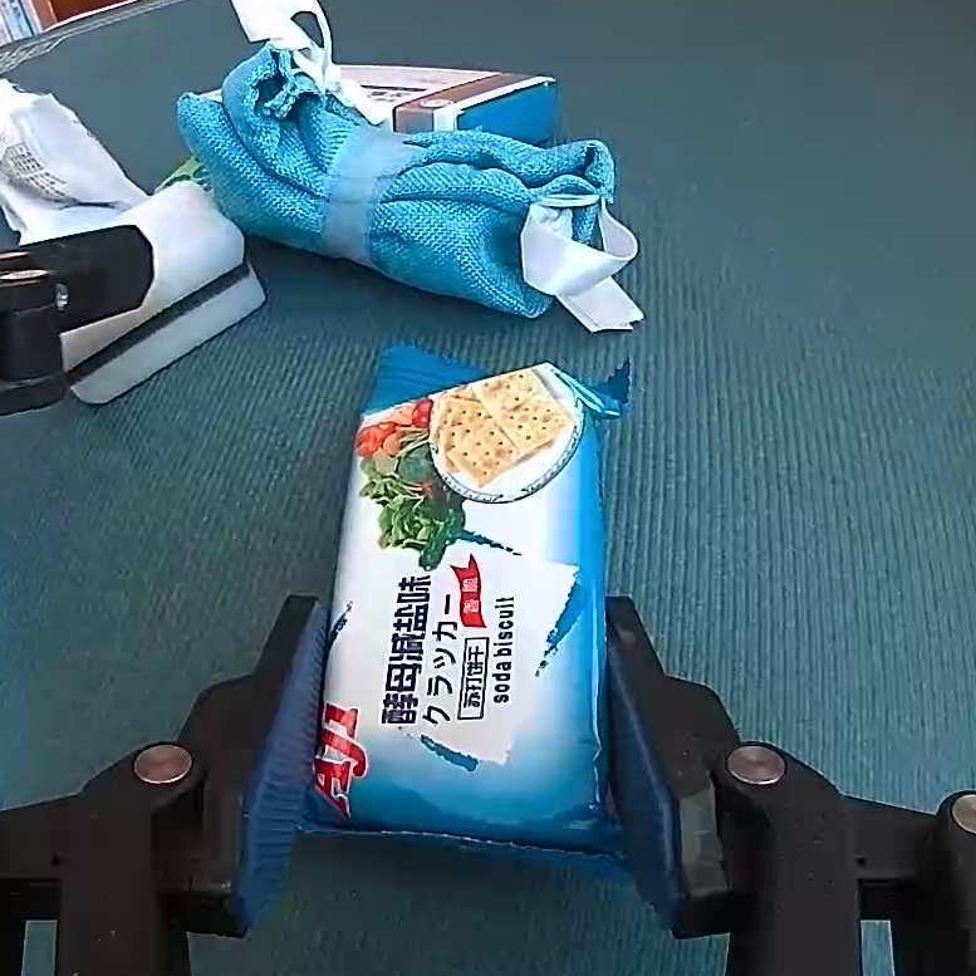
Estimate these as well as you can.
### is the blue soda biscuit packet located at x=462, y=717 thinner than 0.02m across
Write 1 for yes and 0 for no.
0

